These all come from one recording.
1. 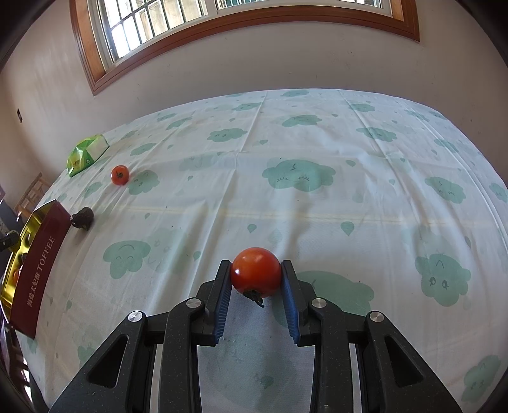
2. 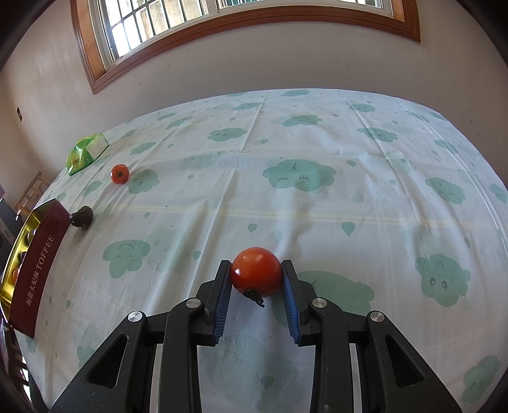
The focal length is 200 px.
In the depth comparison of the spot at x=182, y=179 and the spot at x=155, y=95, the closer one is the spot at x=182, y=179.
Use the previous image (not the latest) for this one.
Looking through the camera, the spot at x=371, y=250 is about 12.5 cm away.
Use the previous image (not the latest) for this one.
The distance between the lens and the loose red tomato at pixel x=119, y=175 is 24.0 cm.
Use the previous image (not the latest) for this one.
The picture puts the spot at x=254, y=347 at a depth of 9.9 cm.
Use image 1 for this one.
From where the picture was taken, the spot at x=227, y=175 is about 21.3 cm away.
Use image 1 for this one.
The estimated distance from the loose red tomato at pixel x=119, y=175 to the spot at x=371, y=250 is 32.4 cm.
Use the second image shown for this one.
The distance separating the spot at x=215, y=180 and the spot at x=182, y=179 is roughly 4.8 cm.
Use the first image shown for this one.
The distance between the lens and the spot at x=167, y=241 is 16.5 cm.
